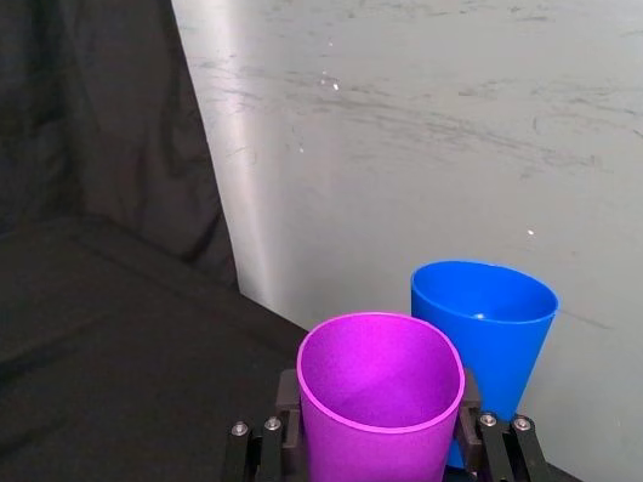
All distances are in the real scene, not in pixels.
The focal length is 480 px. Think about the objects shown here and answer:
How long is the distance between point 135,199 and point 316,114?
1.125 ft

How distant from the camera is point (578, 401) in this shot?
59.2 centimetres

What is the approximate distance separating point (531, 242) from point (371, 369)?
0.454 m

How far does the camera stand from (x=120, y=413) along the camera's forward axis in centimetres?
39.3

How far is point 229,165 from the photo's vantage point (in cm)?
95.7

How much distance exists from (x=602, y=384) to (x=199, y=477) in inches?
18.78

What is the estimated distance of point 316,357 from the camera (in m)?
0.164

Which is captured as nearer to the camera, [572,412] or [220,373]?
[220,373]

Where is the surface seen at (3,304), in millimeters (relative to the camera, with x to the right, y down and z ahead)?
(-355, 70, 545)

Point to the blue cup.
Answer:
[487,323]

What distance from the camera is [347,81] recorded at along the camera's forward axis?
2.228ft

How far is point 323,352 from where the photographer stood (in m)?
0.165

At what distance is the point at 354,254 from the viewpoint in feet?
2.632

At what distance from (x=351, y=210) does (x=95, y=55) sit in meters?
0.456

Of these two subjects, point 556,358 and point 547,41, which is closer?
point 547,41

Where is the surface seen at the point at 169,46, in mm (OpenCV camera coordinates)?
(-239, -305, 752)

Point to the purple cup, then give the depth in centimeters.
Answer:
(379,402), 17.6 centimeters

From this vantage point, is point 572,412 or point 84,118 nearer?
point 572,412

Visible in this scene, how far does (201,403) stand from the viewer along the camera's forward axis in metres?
0.398
